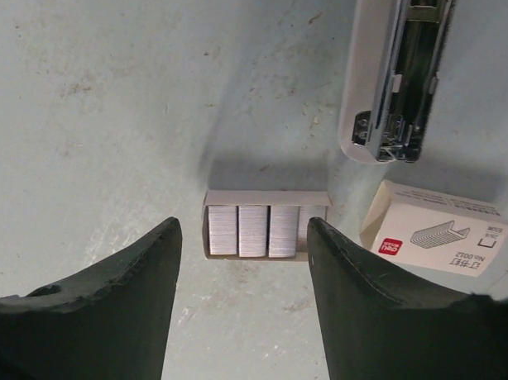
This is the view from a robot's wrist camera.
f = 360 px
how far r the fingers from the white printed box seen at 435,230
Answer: 8.1 cm
